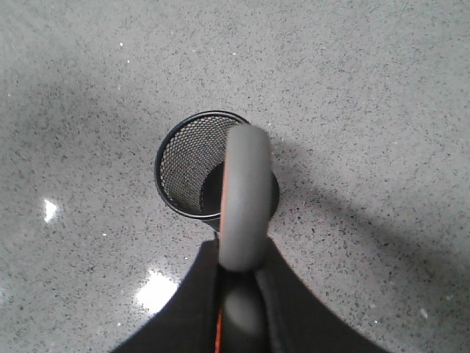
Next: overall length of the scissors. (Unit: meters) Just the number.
0.04
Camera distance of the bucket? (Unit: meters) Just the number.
0.37
